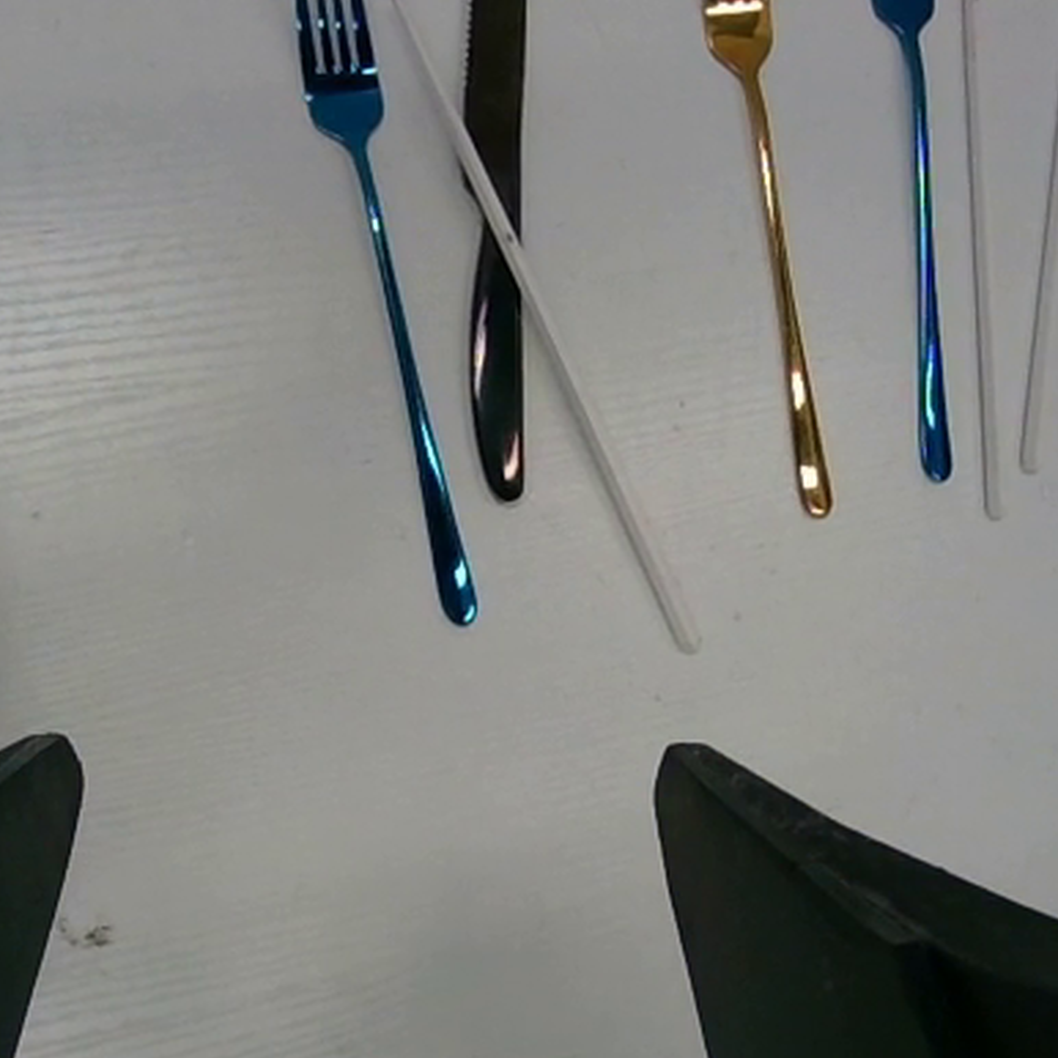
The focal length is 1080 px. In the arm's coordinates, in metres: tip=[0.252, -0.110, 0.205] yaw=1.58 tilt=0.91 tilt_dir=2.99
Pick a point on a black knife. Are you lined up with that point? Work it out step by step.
Black knife: pixel (505, 374)
Spot straight below the gripper: (261, 699)
Gap right in the image ≈ 0.076 m
Gap up in the image ≈ 0.104 m
Image right, in the arm's axes = (cos(yaw), sin(yaw)) = (cos(1.58), sin(1.58)) = (-0.009, 1.000)
Image up, in the arm's axes = (-sin(yaw), cos(yaw)) = (-1.000, -0.009)
Move = gap right * image right + gap up * image up = 0.076 * (-0.009, 1.000) + 0.104 * (-1.000, -0.009) = (-0.105, 0.075) m
Goal = tip + move = (0.252, -0.110) + (-0.105, 0.075) = (0.147, -0.035) m
Distance to move = sqrt((-0.105)^2 + 0.075^2) = 0.129 m
Lined up (within 0.02 m)? 0.129 >= 0.02, so no
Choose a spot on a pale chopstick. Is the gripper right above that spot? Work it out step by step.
Pale chopstick: pixel (664, 582)
Spot straight below the gripper: (261, 699)
Gap right in the image ≈ 0.131 m
Gap up in the image ≈ 0.039 m
Image right, in the arm's axes = (cos(yaw), sin(yaw)) = (cos(1.58), sin(1.58)) = (-0.009, 1.000)
Image up, in the arm's axes = (-sin(yaw), cos(yaw)) = (-1.000, -0.009)
Move = gap right * image right + gap up * image up = 0.131 * (-0.009, 1.000) + 0.039 * (-1.000, -0.009) = (-0.040, 0.131) m
Goal = tip + move = (0.252, -0.110) + (-0.040, 0.131) = (0.212, 0.021) m
Distance to move = sqrt((-0.040)^2 + 0.131^2) = 0.137 m
Lined up (within 0.02 m)? 0.137 >= 0.02, so no
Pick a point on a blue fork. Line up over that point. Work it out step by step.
Blue fork: pixel (341, 72)
Spot straight below the gripper: (261, 699)
Gap right in the image ≈ 0.021 m
Gap up in the image ≈ 0.195 m
Image right, in the arm's axes = (cos(yaw), sin(yaw)) = (cos(1.58), sin(1.58)) = (-0.009, 1.000)
Image up, in the arm's axes = (-sin(yaw), cos(yaw)) = (-1.000, -0.009)
Move = gap right * image right + gap up * image up = 0.021 * (-0.009, 1.000) + 0.195 * (-1.000, -0.009) = (-0.195, 0.019) m
Goal = tip + move = (0.252, -0.110) + (-0.195, 0.019) = (0.057, -0.091) m
Distance to move = sqrt((-0.195)^2 + 0.019^2) = 0.196 m
Already lined up (within 0.02 m)? 0.196 >= 0.02, so no
